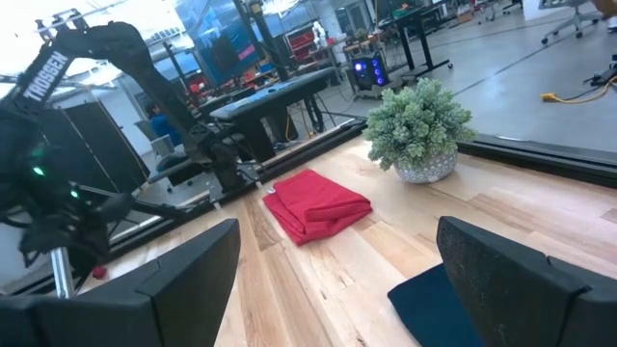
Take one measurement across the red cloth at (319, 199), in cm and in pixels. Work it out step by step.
True size ≈ 12.4 cm
Opposite edges: (280, 224), (341, 186)
Apparent size = √((341 − 280)² + (224 − 186)²) = 72 px
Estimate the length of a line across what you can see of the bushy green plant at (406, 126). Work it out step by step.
True size ≈ 12.9 cm
Opposite edges: (368, 139), (463, 109)
Apparent size = √((463 − 368)² + (139 − 109)²) = 100 px
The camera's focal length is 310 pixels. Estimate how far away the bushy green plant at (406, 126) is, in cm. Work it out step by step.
Depth = focal length × true size / apparent size = 310 × 12.9 / 100 = 40.0 cm
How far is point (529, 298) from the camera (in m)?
0.067
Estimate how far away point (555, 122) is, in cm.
211.5
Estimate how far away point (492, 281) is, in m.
0.079
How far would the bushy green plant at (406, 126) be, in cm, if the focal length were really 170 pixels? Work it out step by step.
Depth = focal length × true size / apparent size = 170 × 12.9 / 100 = 21.9 cm
